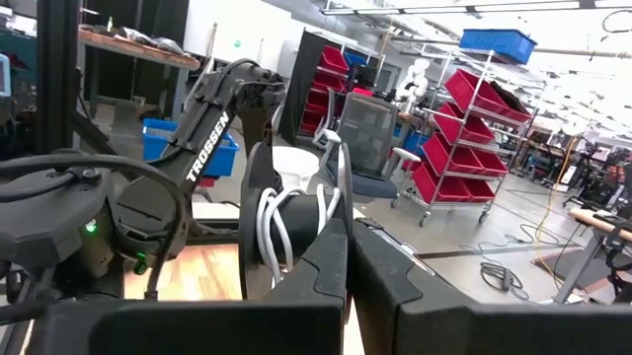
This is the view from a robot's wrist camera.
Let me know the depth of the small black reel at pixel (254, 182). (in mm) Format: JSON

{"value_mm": 124}

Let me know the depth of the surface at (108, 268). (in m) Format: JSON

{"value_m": 0.263}

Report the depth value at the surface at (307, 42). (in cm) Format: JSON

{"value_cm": 465.3}

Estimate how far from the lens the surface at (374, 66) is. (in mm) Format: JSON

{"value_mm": 5256}

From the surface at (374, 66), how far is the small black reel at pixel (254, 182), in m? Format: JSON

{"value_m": 5.543}

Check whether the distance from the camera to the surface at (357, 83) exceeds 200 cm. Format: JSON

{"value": true}

